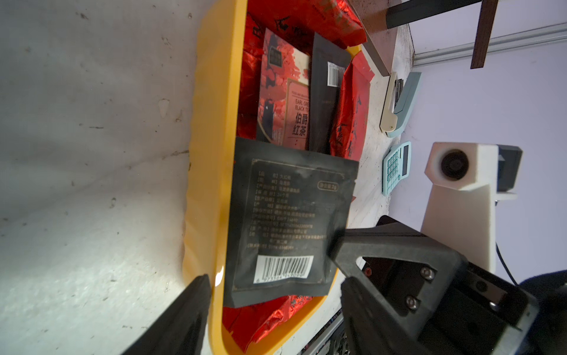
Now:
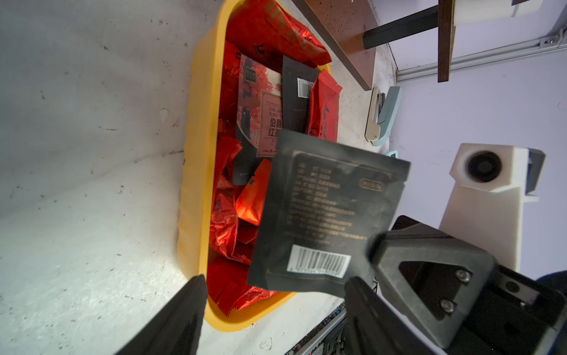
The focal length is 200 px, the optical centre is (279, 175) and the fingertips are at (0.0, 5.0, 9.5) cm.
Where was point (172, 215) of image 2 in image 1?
[177, 228]
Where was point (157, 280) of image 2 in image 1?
[160, 304]
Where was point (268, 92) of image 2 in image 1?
[294, 80]
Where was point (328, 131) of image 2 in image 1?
[358, 127]
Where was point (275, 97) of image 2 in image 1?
[302, 86]
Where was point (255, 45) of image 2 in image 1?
[276, 18]
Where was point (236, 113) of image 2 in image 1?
[257, 107]
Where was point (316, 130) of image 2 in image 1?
[347, 127]
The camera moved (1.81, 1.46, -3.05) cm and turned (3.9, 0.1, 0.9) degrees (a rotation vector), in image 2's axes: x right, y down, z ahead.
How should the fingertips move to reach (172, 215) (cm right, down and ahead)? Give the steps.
Match in image 1: (177, 228)
Lens distortion: small
Corrected for the turn = (177, 228) rotated by (-3.9, -0.1, -0.9) degrees = (175, 245)
Shift in y = 245 - 215 = 30 px
Pixels from centre = 245 - 175 = 70 px
Depth = (focal length * move down - pixels from centre * move ahead) / shift = (200 * 1.46 - 70 * (-3.05)) / 30 = (292 - (-213.5)) / 30 = 505.5 / 30 = 16.9 cm
Right of the camera ≈ -9.0 cm
Down from the camera ≈ 3.2 cm
Offset = (right, down, depth) - fingertips = (-9.0, 3.2, 16.9) - (0.0, 5.0, 9.5) = (-9.0, -1.8, 7.4) cm
Between the fingers? no
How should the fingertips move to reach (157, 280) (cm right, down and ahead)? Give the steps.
Match in image 1: (160, 304)
Lens distortion: small
Corrected for the turn = (160, 304) rotated by (-3.9, -0.1, -0.9) degrees = (156, 326)
Shift in y = 326 - 280 = 46 px
Pixels from centre = 326 - 175 = 151 px
Depth = (focal length * move down - pixels from centre * move ahead) / shift = (200 * 1.46 - 151 * (-3.05)) / 46 = (292 - (-460.55)) / 46 = 752.55 / 46 = 16.4 cm
Right of the camera ≈ -10.0 cm
Down from the camera ≈ 8.2 cm
Offset = (right, down, depth) - fingertips = (-10.0, 8.2, 16.4) - (0.0, 5.0, 9.5) = (-10.0, 3.2, 6.9) cm
Between the fingers? no
